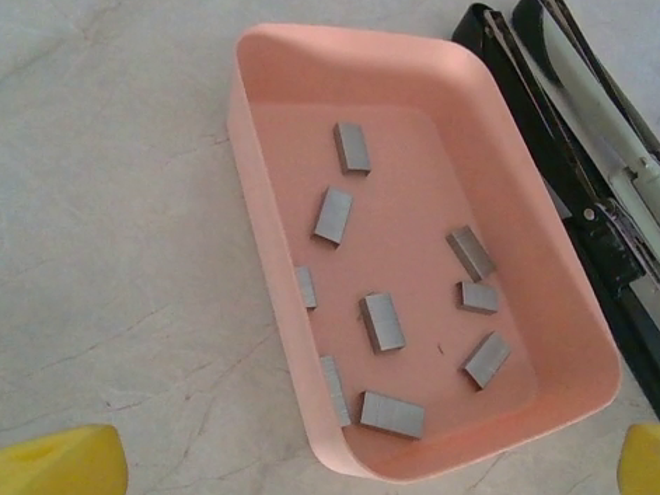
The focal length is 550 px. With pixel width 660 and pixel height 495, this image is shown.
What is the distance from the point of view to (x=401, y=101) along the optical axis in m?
0.291

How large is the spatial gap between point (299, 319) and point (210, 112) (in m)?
0.117

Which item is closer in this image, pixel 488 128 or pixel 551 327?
pixel 551 327

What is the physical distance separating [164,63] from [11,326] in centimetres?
13.0

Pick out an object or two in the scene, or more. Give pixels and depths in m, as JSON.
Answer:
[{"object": "staples", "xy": [381, 321], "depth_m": 0.228}, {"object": "stapler", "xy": [656, 204], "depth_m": 0.326}, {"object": "salmon tray", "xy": [268, 211], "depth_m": 0.195}, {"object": "worktop", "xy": [95, 190], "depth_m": 0.213}]

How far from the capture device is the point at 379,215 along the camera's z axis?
0.847 feet

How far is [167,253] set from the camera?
0.699 feet

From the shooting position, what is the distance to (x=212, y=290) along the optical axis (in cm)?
21.3

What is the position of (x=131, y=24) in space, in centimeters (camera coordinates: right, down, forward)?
(-8.9, -10.1, 25.4)

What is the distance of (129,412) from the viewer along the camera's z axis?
184mm

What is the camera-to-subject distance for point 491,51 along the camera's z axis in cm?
31.3

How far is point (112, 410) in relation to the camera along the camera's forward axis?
18.3cm

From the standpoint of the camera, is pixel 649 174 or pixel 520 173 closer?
pixel 520 173

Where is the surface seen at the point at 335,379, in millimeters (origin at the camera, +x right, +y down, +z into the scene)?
(3, 51, 214)

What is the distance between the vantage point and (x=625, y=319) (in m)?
0.279

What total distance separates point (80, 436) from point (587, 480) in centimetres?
22.9

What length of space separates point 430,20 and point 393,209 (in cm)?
15.2

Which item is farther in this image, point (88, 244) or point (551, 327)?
point (551, 327)
